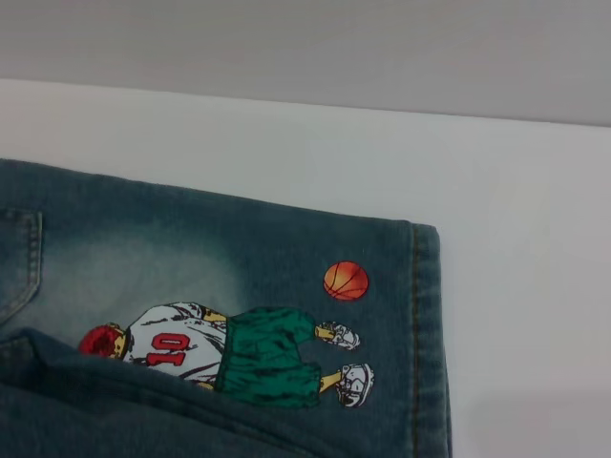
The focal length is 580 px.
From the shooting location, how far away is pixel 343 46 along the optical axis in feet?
1.35

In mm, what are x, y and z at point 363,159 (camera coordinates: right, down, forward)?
(38, -52, 429)

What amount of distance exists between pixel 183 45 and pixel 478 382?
31.0 centimetres

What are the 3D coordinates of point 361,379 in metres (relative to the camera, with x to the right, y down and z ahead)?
(0.027, 0.081, 0.313)

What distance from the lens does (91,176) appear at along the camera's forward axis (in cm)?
39.9

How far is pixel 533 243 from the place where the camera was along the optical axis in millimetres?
375

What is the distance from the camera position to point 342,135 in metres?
0.45

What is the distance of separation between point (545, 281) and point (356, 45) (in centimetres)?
20.4

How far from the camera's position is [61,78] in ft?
1.59

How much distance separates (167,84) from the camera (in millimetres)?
472

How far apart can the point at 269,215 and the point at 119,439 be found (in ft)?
0.54

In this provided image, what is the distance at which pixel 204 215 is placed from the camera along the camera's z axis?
0.38 metres

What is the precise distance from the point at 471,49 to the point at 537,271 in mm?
158

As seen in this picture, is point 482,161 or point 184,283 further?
point 482,161

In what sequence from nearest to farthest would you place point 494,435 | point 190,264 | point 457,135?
1. point 494,435
2. point 190,264
3. point 457,135

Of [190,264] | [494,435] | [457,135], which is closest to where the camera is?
[494,435]

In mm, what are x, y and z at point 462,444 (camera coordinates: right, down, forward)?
(77, 109, 296)

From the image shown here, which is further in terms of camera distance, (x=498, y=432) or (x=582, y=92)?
(x=582, y=92)

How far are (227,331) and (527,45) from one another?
0.27 metres

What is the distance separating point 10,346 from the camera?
287mm

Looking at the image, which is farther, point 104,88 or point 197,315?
point 104,88

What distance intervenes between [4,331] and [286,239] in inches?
6.73

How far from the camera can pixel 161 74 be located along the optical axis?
1.518 feet
